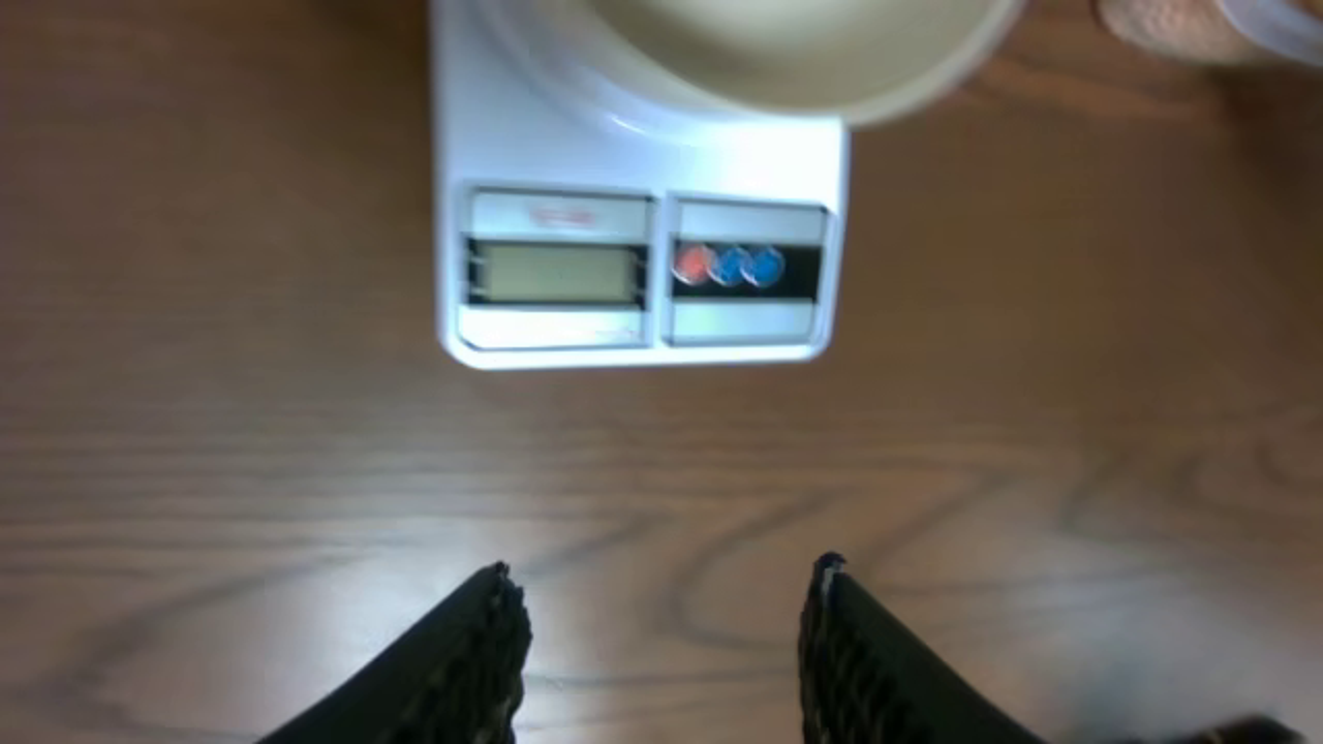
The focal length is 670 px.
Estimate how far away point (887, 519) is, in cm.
32.3
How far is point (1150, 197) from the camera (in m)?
0.36
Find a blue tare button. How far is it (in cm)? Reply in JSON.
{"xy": [765, 265], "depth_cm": 26.1}
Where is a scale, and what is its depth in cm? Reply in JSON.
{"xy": [641, 218], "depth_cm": 24.0}
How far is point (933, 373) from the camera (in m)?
0.32
